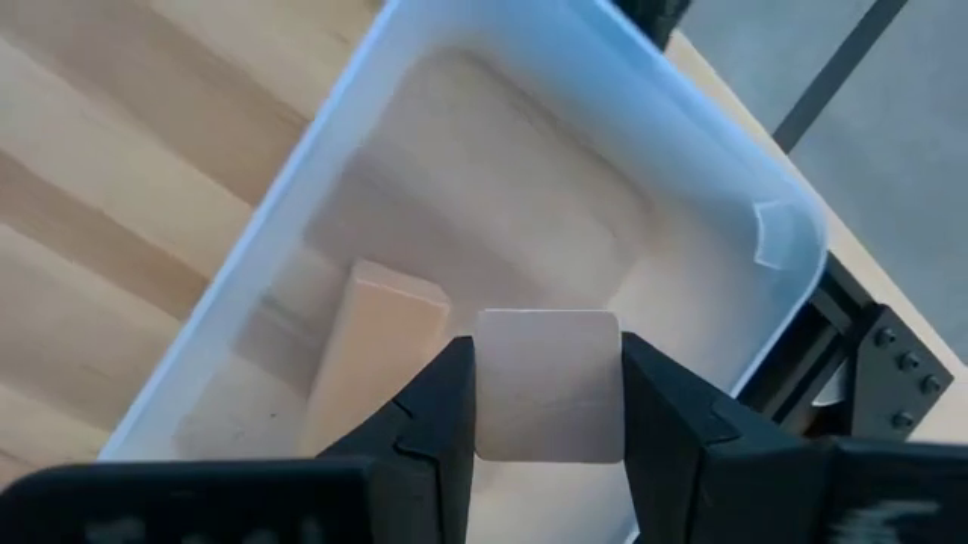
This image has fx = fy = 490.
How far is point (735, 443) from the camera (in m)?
0.061
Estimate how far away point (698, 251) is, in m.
0.201
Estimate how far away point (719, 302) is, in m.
0.209
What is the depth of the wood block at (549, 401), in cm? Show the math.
Real size ≈ 2.7 cm
Opposite edges: (549, 312), (549, 461)
Size in pixels = 461 − 312 = 149 px
Distance from the camera = focal length × real size / size in pixels = 490 × 2.7 / 149 = 8.9 cm
